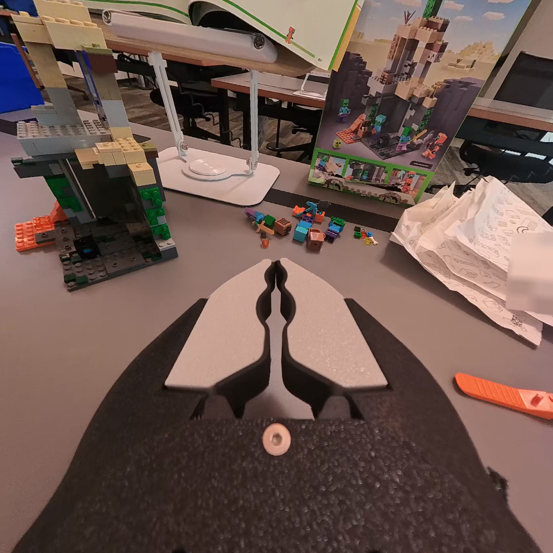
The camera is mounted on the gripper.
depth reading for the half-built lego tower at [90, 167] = 19.9 centimeters
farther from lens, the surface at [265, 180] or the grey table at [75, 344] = the surface at [265, 180]
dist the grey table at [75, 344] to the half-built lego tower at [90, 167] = 14.6 centimeters
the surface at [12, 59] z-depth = 47.9 centimeters
